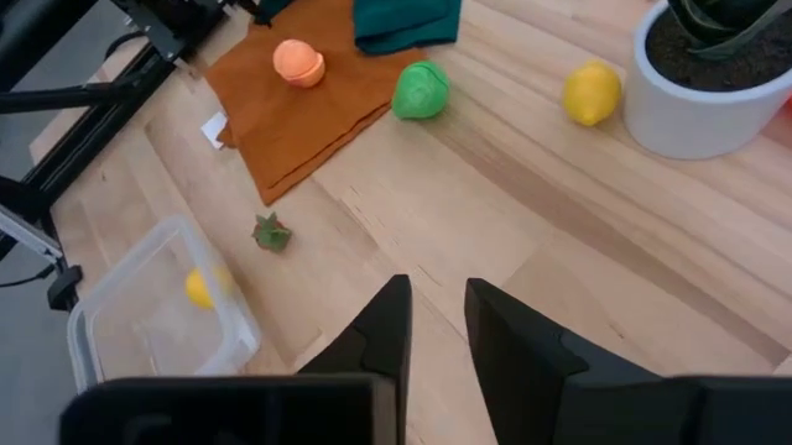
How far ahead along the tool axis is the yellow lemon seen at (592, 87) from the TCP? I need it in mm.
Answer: 228
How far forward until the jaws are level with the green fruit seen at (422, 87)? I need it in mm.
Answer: 290
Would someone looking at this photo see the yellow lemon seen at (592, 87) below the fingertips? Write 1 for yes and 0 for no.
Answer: 0
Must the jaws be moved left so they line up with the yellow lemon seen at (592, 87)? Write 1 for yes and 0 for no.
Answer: 0
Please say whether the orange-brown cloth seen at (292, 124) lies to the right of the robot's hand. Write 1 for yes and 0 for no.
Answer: 0
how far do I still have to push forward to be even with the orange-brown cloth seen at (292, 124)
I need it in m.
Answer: 0.379
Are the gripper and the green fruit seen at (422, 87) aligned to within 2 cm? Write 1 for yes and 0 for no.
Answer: 0
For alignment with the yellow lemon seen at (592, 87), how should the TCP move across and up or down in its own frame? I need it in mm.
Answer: right 142; up 49
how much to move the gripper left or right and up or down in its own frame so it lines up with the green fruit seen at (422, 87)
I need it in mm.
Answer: right 16; up 47
